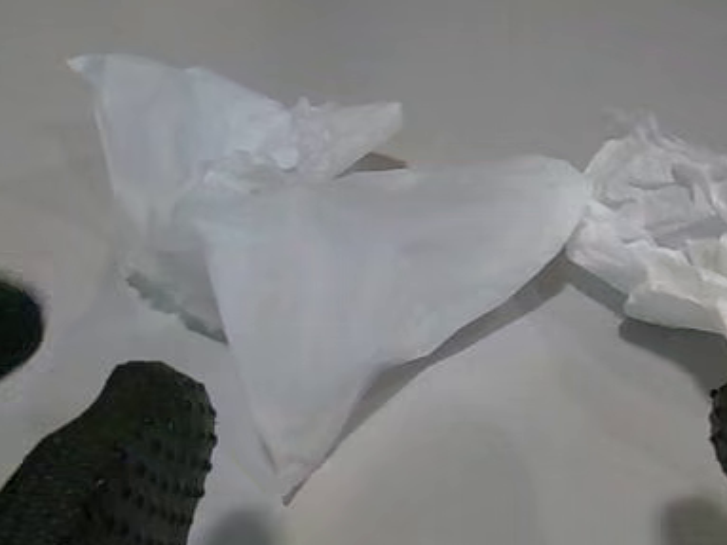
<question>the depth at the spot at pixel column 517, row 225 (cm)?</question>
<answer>16.3 centimetres</answer>
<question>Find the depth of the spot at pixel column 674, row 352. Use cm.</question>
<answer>14.4 centimetres</answer>
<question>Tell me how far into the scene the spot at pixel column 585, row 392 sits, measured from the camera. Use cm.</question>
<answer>13.7 centimetres</answer>
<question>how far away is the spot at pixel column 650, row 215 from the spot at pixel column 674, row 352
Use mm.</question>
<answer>31 millimetres</answer>
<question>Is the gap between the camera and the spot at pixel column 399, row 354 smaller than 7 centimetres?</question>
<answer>No</answer>
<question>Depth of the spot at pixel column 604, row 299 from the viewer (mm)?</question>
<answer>158 millimetres</answer>
